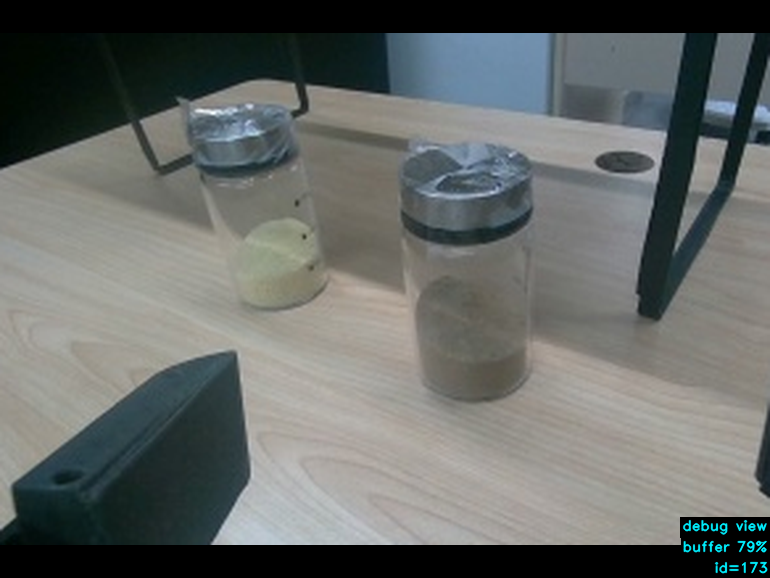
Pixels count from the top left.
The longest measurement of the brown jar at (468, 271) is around 5.4 in.
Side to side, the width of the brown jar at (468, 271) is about 2.6 in.
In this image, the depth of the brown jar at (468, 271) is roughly 11.1 in.
